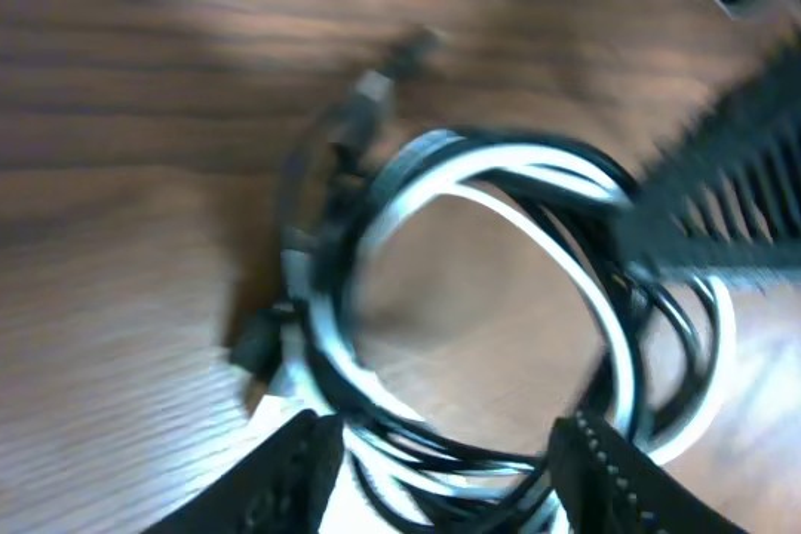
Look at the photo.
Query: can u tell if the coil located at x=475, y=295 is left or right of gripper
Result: I'd say right.
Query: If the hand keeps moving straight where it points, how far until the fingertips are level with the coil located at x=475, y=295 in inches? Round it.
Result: 4 in forward.
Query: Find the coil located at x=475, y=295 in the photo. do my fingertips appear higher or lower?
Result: In the photo, the fingertips appear lower than the coil located at x=475, y=295.
